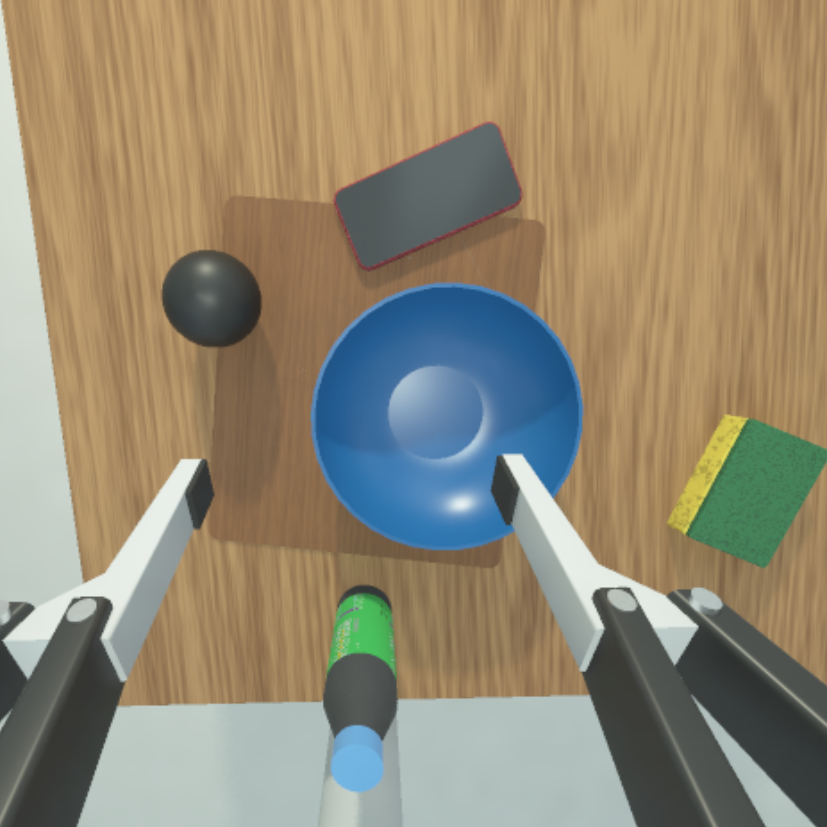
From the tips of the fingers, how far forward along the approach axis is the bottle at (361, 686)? 0.058 m
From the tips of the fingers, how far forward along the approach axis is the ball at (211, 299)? 0.203 m
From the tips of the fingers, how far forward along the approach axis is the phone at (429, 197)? 0.286 m
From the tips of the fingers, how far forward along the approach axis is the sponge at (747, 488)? 0.164 m
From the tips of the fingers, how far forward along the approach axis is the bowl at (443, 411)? 0.222 m
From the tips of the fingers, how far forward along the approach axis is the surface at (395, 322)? 0.231 m
